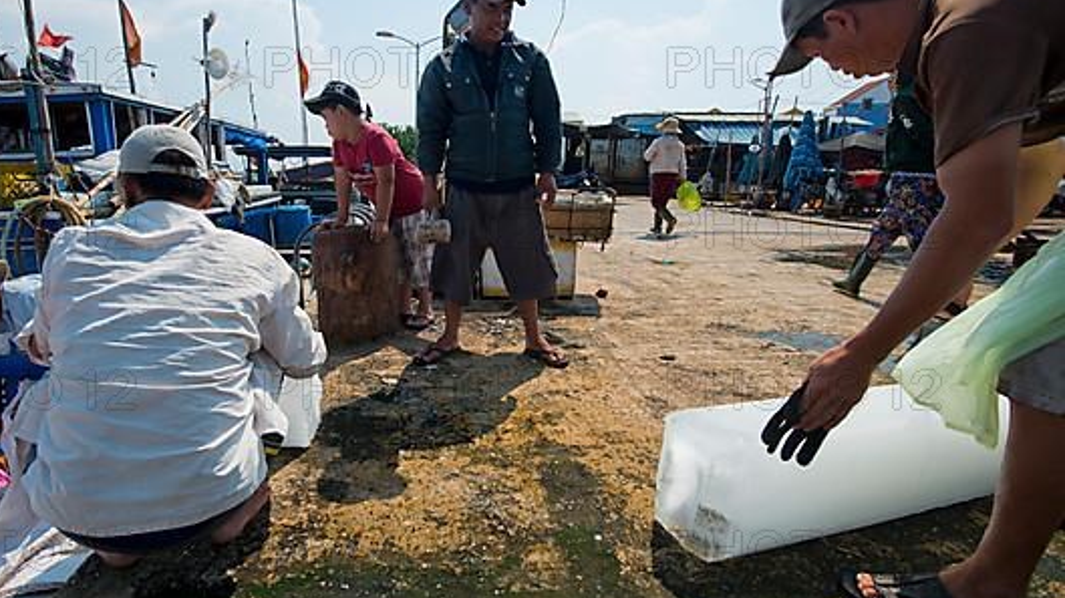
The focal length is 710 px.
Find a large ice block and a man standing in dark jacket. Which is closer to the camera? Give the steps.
Large ice block: pixel (820, 494), depth ≈ 151.5 cm
Man standing in dark jacket: pixel (492, 160), depth ≈ 261.8 cm
Comparison: 151.5 < 261.8
Closer: large ice block
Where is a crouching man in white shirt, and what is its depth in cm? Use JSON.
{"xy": [158, 363], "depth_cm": 138.4}
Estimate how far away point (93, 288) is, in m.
1.428
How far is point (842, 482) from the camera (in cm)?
152.2
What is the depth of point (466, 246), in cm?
270.9
